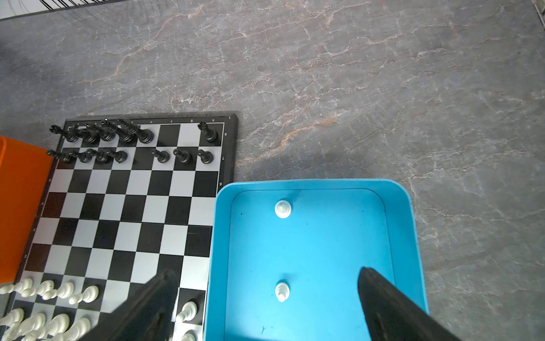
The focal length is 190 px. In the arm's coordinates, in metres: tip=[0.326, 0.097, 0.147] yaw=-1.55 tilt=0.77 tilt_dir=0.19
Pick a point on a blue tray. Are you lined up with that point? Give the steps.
Blue tray: at (347, 229)
Going straight down, the gripper lands at: (283, 250)
Error right in the image: about 0.073 m
Error up in the image: about 0.021 m
Image right, in the arm's axes = (cos(yaw), sin(yaw)) = (cos(-1.55), sin(-1.55)) = (0.021, -1.000)
Image up, in the arm's axes = (-sin(yaw), cos(yaw)) = (1.000, 0.021)
Move = error right * image right + error up * image up = 0.073 * (0.021, -1.000) + 0.021 * (1.000, 0.021) = (0.023, -0.073) m
Target = tip + move = (0.326, 0.097) + (0.023, -0.073) = (0.349, 0.024) m
Distance to move = sqrt(0.023^2 + (-0.073)^2) = 0.077 m
Lined up (within 0.02 m)? 0.077 >= 0.02, so no
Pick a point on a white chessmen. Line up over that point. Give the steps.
White chessmen: at (46, 286)
Going straight down, the gripper lands at: (283, 250)
Error right in the image: about -0.289 m
Error up in the image: about -0.037 m
Image right, in the arm's axes = (cos(yaw), sin(yaw)) = (cos(-1.55), sin(-1.55)) = (0.021, -1.000)
Image up, in the arm's axes = (-sin(yaw), cos(yaw)) = (1.000, 0.021)
Move = error right * image right + error up * image up = -0.289 * (0.021, -1.000) + (-0.037) * (1.000, 0.021) = (-0.043, 0.288) m
Target = tip + move = (0.326, 0.097) + (-0.043, 0.288) = (0.283, 0.385) m
Distance to move = sqrt((-0.043)^2 + 0.288^2) = 0.291 m
Lined up before moving (within 0.02 m)? 0.291 >= 0.02, so no
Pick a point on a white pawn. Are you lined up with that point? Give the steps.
White pawn: at (88, 296)
Going straight down, the gripper lands at: (283, 250)
Error right in the image: about -0.225 m
Error up in the image: about -0.045 m
Image right, in the arm's axes = (cos(yaw), sin(yaw)) = (cos(-1.55), sin(-1.55)) = (0.021, -1.000)
Image up, in the arm's axes = (-sin(yaw), cos(yaw)) = (1.000, 0.021)
Move = error right * image right + error up * image up = -0.225 * (0.021, -1.000) + (-0.045) * (1.000, 0.021) = (-0.050, 0.224) m
Target = tip + move = (0.326, 0.097) + (-0.050, 0.224) = (0.276, 0.321) m
Distance to move = sqrt((-0.050)^2 + 0.224^2) = 0.230 m
Lined up (within 0.02 m)? 0.230 >= 0.02, so no
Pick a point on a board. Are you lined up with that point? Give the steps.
Board: at (125, 217)
Going straight down, the gripper lands at: (283, 250)
Error right in the image: about -0.201 m
Error up in the image: about 0.038 m
Image right, in the arm's axes = (cos(yaw), sin(yaw)) = (cos(-1.55), sin(-1.55)) = (0.021, -1.000)
Image up, in the arm's axes = (-sin(yaw), cos(yaw)) = (1.000, 0.021)
Move = error right * image right + error up * image up = -0.201 * (0.021, -1.000) + 0.038 * (1.000, 0.021) = (0.034, 0.202) m
Target = tip + move = (0.326, 0.097) + (0.034, 0.202) = (0.360, 0.299) m
Distance to move = sqrt(0.034^2 + 0.202^2) = 0.205 m
Lined up (within 0.02 m)? 0.205 >= 0.02, so no
